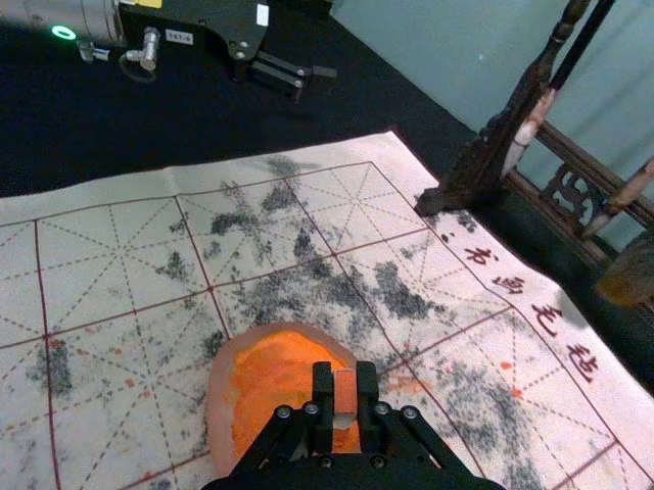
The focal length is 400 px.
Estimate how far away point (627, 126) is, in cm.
34.9
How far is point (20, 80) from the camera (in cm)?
40.0
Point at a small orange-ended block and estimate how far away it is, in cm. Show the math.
Pixel: (343, 377)
Edge pixels: (345, 370), (345, 428)
Size in the image = 428 - 370 = 58 px
Physical size ≈ 2.2 cm
Depth = focal length × physical size / size in the image = 400 × 2.2 / 58 = 15.2 cm
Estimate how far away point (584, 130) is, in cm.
38.0
